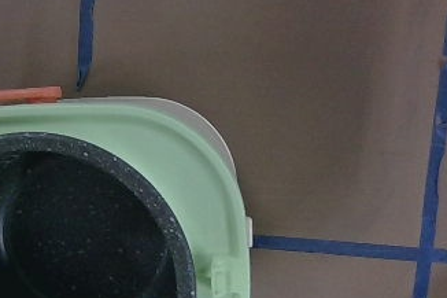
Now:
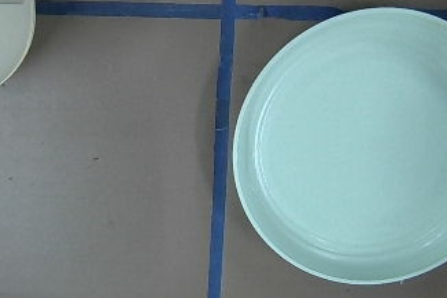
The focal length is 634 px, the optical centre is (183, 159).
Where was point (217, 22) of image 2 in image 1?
[412, 264]
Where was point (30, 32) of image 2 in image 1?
hidden
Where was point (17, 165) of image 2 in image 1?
out of view
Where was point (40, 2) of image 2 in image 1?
hidden
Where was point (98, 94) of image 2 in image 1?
out of view
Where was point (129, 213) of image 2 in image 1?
out of view
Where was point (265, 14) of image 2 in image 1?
out of view
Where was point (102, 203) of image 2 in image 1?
out of view
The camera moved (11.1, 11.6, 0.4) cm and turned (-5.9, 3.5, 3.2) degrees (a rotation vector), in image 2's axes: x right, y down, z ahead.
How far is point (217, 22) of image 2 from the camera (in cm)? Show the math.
Same point in image 1: (412, 264)
Lens distortion: small
Without the rotation = (412, 264) rotated by (5.9, -3.5, -3.2) degrees = (370, 185)
Parallax in y = 185 - 22 = 163 px
Pixels from centre = 185 - 159 = 26 px
Depth = (focal length * move down - pixels from centre * move ahead) / parallax = (634 * 11.6 - 26 * 0.4) / 163 = (7354.4 - 10.4) / 163 = 7344 / 163 = 45.1 cm
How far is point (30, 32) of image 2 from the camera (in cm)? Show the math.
Same point in image 1: hidden, so can't triangulate
Estimated depth ≈ 41.7 cm
